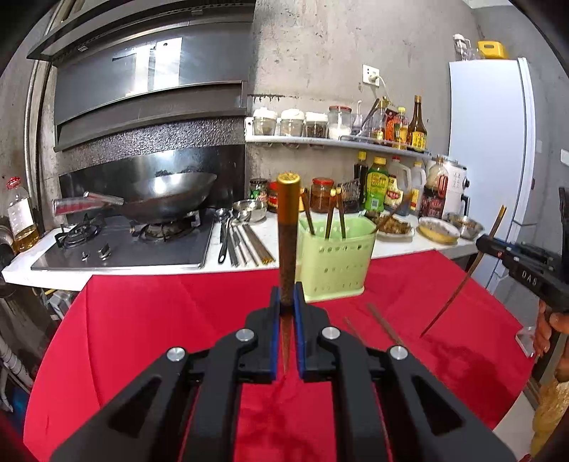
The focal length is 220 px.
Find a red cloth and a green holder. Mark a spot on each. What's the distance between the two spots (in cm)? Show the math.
Red cloth: at (149, 320), depth ≈ 31.6 cm
Green holder: at (336, 259), depth ≈ 36.9 cm
Gap across the image ≈ 34.6 cm
Depth gap = 36.9 - 31.6 = 5.3 cm
Straight-line distance = √(gap across the image² + depth gap²) = √(34.6² + 5.3²) = 35.0 cm
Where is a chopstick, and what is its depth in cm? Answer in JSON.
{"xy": [287, 227], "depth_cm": 7.6}
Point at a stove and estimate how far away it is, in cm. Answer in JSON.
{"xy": [120, 249], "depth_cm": 51.5}
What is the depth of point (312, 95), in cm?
72.2
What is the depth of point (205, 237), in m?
0.607
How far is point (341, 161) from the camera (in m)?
0.865
